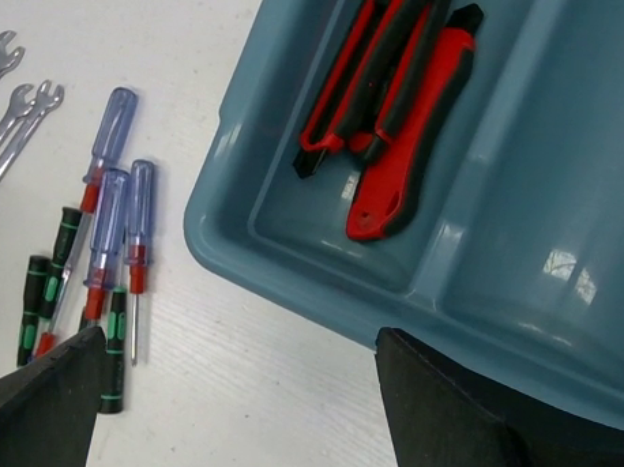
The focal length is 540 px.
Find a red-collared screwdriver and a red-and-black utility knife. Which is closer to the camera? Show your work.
Red-collared screwdriver: at (139, 219), depth ≈ 41.2 cm
Red-and-black utility knife: at (388, 192), depth ≈ 32.7 cm
Compare the depths: 32.7 < 41.2
Closer: red-and-black utility knife
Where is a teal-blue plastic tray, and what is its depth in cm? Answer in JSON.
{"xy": [530, 267], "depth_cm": 31.3}
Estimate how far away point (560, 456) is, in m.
0.063
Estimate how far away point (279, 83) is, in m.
0.302
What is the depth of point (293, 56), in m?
0.302
